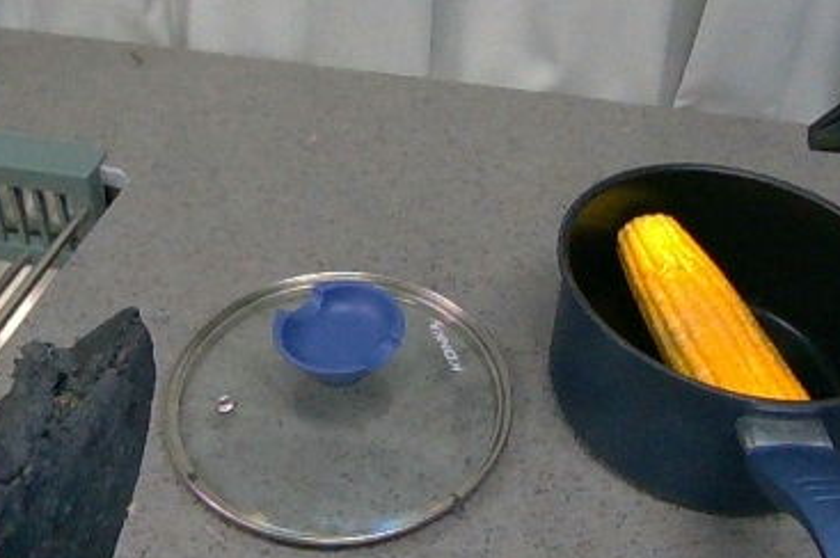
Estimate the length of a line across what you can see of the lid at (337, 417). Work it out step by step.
True size ≈ 12.7 cm
Endpoints: (337, 273), (337, 547)
Size in the image = 547 - 273 = 274 px
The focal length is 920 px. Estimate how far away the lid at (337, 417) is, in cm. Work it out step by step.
Distance = focal length · true size / size in the image = 920 · 12.7 / 274 = 42.6 cm
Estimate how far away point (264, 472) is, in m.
0.415
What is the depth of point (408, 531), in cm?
39.1
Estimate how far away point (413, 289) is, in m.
0.522
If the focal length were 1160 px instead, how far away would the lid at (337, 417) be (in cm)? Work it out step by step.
Distance = focal length · true size / size in the image = 1160 · 12.7 / 274 = 53.8 cm
